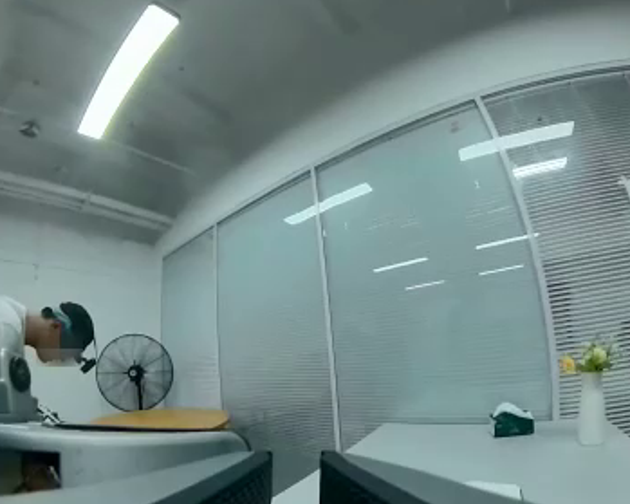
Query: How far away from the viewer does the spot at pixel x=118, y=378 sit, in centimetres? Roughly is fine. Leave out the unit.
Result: 201
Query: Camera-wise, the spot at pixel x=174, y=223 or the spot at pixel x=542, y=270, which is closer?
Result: spot at pixel x=542, y=270
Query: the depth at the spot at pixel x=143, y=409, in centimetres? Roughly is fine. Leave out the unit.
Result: 202
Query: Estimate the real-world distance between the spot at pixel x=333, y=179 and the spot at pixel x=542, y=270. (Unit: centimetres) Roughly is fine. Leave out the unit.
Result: 124
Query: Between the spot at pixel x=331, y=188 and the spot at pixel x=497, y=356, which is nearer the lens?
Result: spot at pixel x=497, y=356
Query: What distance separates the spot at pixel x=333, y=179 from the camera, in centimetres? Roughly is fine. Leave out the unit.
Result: 176
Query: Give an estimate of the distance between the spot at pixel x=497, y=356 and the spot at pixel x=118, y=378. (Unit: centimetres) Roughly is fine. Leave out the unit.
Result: 293
